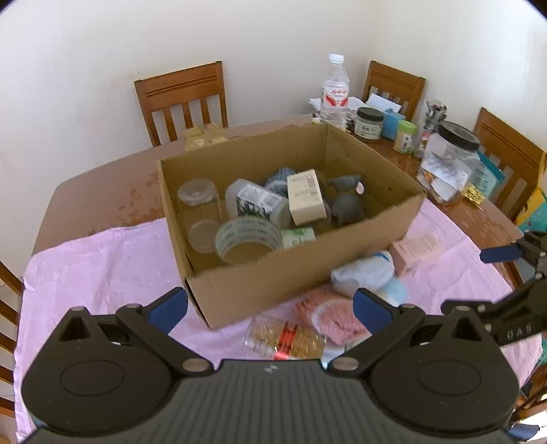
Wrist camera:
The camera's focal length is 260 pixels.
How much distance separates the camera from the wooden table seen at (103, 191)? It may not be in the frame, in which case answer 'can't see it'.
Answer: That's 46.7cm.
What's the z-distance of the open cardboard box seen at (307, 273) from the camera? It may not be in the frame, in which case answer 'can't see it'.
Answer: Roughly 25.4cm.
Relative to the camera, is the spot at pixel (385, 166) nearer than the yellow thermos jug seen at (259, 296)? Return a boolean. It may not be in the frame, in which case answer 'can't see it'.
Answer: can't see it
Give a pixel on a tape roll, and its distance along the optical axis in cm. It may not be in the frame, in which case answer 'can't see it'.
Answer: (248, 240), 34.5cm
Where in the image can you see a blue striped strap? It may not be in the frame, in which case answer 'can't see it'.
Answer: can't see it
